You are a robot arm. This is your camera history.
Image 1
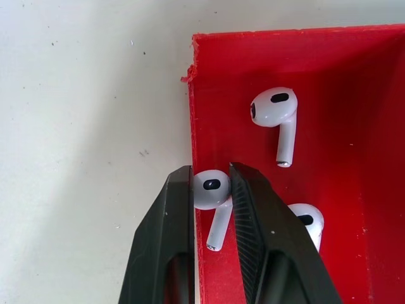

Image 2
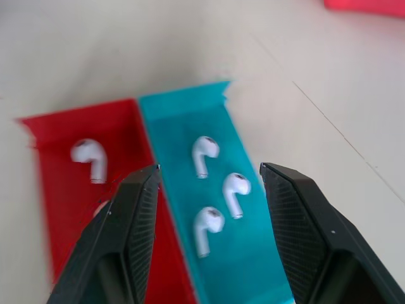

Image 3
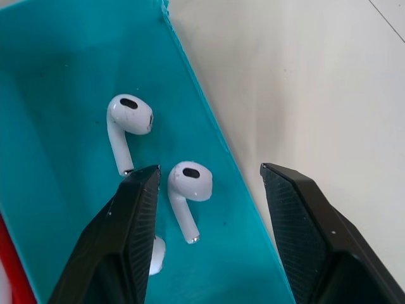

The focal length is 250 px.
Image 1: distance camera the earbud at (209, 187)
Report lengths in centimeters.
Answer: approx. 9.7 cm
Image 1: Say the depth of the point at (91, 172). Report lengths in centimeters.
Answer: approx. 12.8 cm
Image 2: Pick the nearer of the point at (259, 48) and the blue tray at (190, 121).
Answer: the blue tray at (190, 121)
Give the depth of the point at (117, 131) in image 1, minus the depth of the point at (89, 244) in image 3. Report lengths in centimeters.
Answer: 6.7 cm
